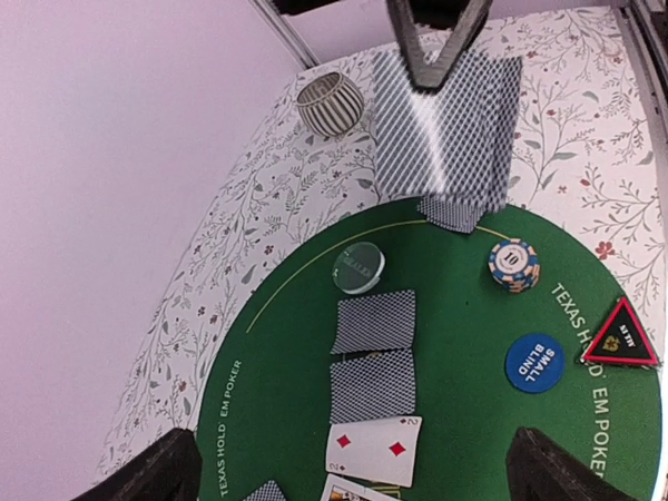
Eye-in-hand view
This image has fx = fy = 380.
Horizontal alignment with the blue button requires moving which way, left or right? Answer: Right
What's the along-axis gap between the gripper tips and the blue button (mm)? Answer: 149 millimetres
